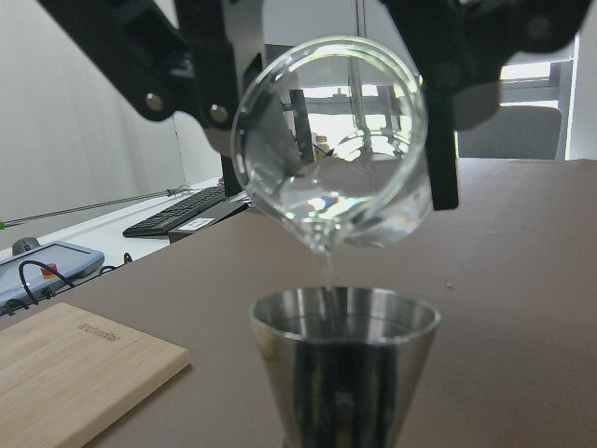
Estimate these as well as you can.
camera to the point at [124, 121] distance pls 97.6in.
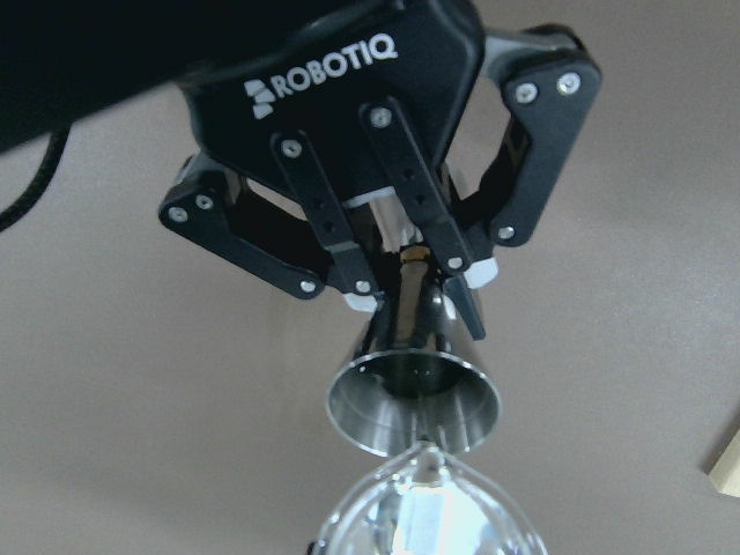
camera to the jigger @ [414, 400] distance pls 6.4in.
